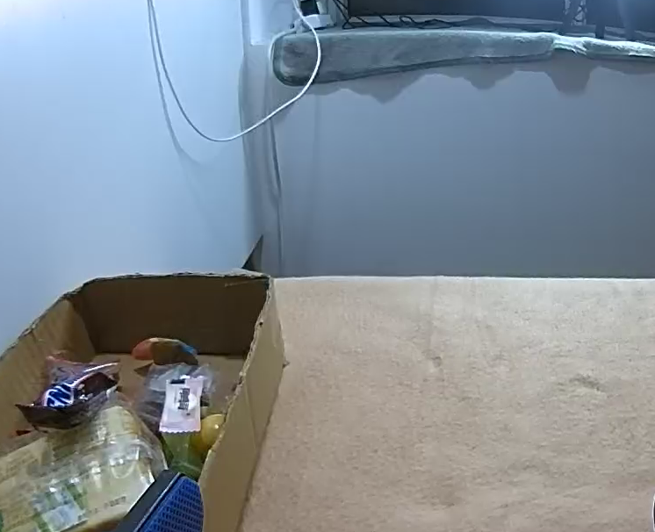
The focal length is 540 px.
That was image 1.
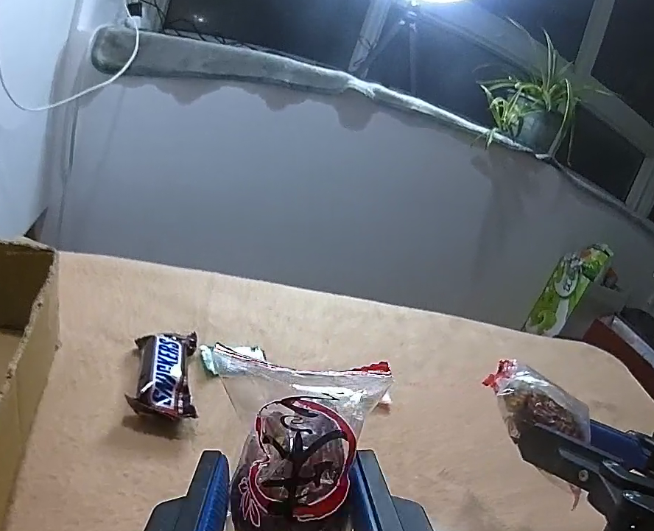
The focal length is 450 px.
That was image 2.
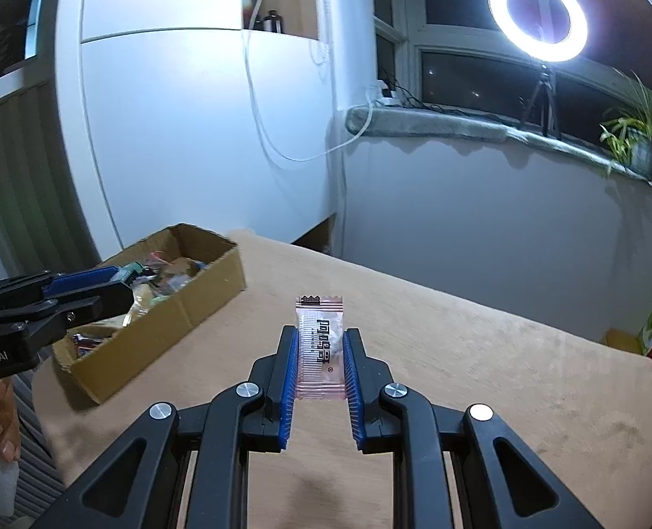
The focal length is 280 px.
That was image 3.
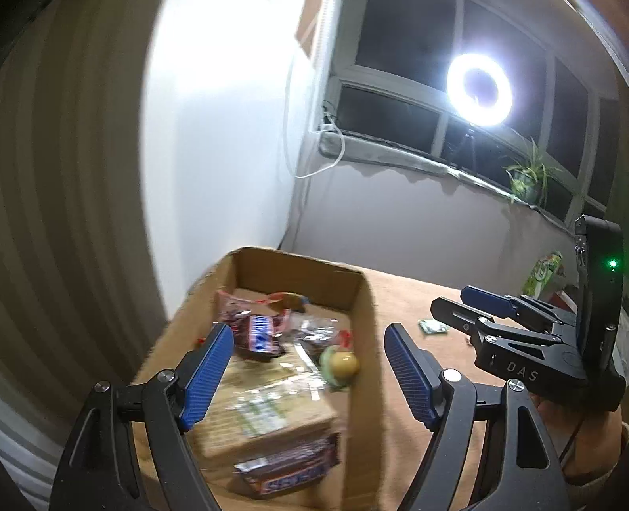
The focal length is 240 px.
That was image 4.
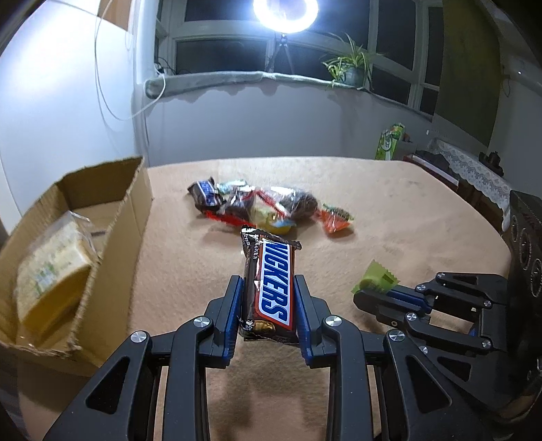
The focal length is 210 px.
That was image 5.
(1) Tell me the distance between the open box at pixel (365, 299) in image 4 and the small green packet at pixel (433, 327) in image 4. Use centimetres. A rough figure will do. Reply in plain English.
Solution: Taking depth into account, the open box at pixel (365, 299) in image 4 and the small green packet at pixel (433, 327) in image 4 are 13 cm apart.
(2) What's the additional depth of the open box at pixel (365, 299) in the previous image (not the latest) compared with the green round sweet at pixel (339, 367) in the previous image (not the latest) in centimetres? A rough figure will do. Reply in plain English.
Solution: From the camera, the open box at pixel (365, 299) in the previous image (not the latest) is more distant than the green round sweet at pixel (339, 367) in the previous image (not the latest) by 6 cm.
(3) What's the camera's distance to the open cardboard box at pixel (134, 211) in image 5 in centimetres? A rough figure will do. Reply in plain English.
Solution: The range from the camera to the open cardboard box at pixel (134, 211) in image 5 is 17 cm.
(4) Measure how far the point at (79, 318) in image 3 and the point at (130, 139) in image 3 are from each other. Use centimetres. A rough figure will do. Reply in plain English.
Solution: The vector from the point at (79, 318) in image 3 to the point at (130, 139) in image 3 has a length of 33 cm.
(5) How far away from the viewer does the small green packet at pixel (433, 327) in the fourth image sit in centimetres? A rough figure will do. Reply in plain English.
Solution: The image puts the small green packet at pixel (433, 327) in the fourth image at a depth of 31 cm.
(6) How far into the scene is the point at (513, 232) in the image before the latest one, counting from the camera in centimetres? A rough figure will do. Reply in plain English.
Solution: The point at (513, 232) in the image before the latest one is at a depth of 72 cm.
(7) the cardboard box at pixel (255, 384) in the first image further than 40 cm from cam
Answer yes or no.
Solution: No
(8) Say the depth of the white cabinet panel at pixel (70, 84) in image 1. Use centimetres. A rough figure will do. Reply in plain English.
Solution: The image puts the white cabinet panel at pixel (70, 84) in image 1 at a depth of 38 cm.
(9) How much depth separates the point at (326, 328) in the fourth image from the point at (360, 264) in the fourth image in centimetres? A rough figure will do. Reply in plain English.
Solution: The additional distance from the camera to the point at (360, 264) in the fourth image, beyond the point at (326, 328) in the fourth image, is 63 cm.
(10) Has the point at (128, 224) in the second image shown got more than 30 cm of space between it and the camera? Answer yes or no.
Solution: Yes
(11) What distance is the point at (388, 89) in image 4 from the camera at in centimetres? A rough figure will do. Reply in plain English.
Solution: As far as I can tell, the point at (388, 89) in image 4 is 115 cm from the camera.
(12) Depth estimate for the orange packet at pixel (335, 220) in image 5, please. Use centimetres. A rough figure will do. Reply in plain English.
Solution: Looking through the camera, the orange packet at pixel (335, 220) in image 5 is about 23 cm away.
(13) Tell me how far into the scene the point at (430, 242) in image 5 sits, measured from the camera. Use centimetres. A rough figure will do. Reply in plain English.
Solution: The camera sees the point at (430, 242) in image 5 at a depth of 23 cm.
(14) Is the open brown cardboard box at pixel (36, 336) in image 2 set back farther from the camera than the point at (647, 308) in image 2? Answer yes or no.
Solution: No
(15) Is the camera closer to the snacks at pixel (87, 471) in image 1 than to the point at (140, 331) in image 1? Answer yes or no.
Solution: Yes
